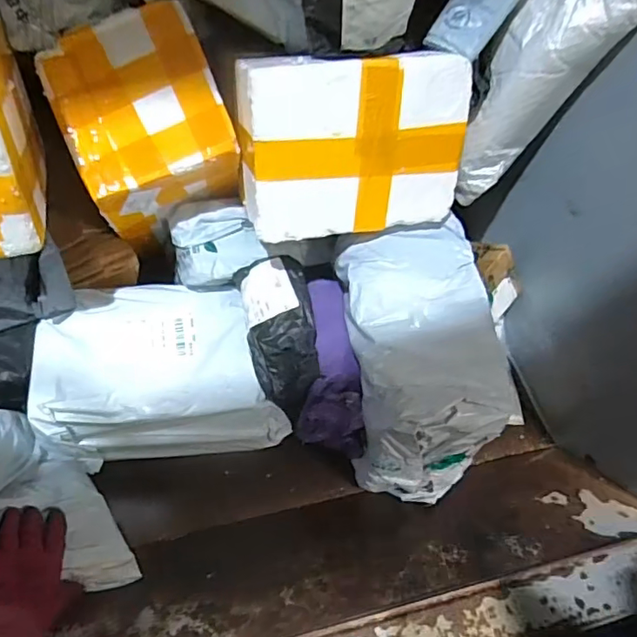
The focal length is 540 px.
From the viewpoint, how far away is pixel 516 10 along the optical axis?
0.640 metres

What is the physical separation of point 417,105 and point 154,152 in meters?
0.277

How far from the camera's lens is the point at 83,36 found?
0.614 meters

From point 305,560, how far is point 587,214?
52.4cm

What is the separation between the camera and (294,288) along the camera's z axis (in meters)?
0.668

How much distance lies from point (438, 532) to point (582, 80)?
1.692ft

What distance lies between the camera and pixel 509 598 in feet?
1.664

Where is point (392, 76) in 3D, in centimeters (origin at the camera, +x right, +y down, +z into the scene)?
(6.7, -22.2, 57.9)

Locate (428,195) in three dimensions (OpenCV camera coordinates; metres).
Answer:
(0.119, -0.128, 0.655)

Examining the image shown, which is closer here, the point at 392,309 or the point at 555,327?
the point at 392,309

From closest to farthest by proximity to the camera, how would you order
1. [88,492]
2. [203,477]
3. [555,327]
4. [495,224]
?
[88,492] → [203,477] → [555,327] → [495,224]

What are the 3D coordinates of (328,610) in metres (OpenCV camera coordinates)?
(0.010, 0.286, 0.486)

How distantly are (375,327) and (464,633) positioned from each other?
0.313 meters

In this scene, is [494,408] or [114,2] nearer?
[494,408]

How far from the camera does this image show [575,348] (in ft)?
2.416

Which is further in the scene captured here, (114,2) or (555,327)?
(555,327)

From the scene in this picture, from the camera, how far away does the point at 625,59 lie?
0.640m

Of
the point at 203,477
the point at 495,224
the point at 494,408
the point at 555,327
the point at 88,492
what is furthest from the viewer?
the point at 495,224

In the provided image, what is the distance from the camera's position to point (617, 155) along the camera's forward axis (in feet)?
2.164

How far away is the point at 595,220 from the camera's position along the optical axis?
696mm

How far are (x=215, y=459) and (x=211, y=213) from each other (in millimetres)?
313

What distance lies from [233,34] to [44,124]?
9.51 inches

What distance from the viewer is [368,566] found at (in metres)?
0.542
